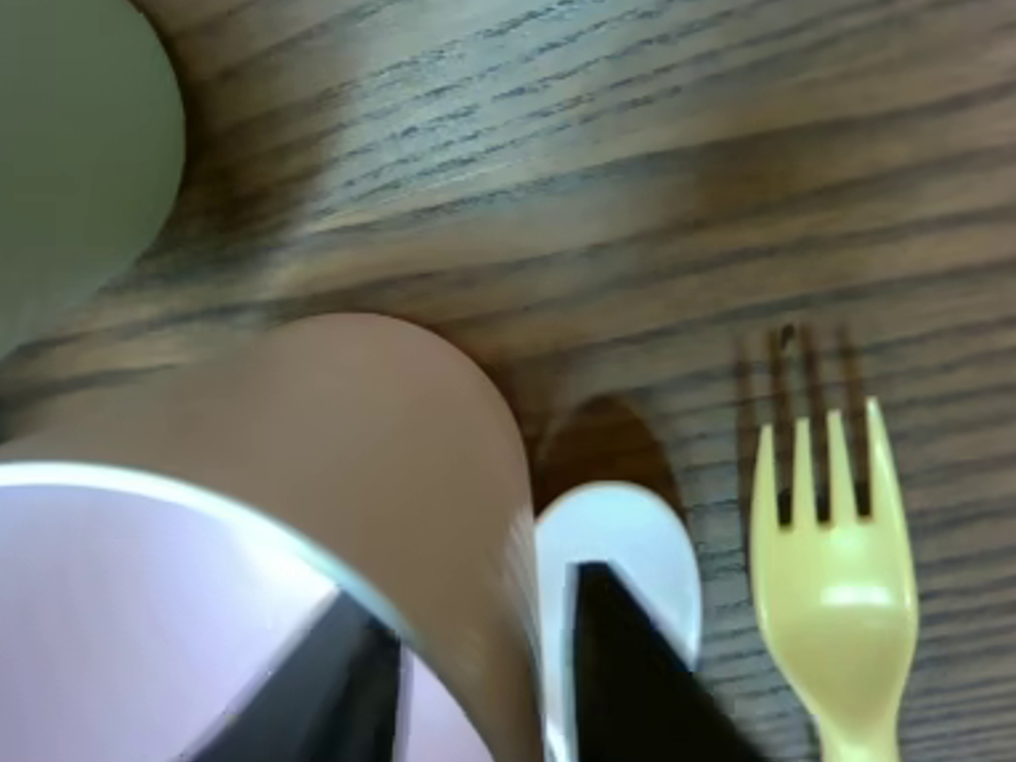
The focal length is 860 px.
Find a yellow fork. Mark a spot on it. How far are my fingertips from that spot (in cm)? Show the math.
Where the fingertips would meet: at (470, 613), depth ≈ 9.5 cm
Yellow fork: at (831, 566), depth ≈ 13.8 cm
Ahead = object depth − fingertip depth = 13.8 − 9.5 = 4.3 cm
Right of the fingertips ≈ 5.8 cm
Down from the fingertips ≈ 0.9 cm
Straight-line distance = √(ahead² + right² + down²) = √(4.3² + 5.8² + 0.9²) = 7.3 cm
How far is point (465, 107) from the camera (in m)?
0.136
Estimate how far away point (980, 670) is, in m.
0.145
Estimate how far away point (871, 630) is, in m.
0.138
